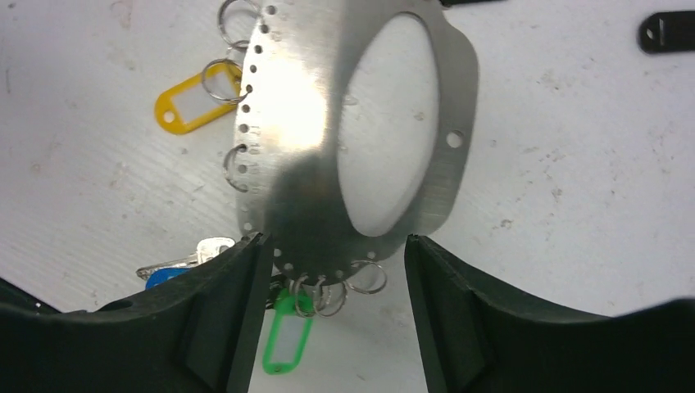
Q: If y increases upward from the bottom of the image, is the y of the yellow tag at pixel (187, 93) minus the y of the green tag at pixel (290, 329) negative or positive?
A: Positive.
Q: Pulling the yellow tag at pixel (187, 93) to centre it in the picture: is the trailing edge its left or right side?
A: Left.
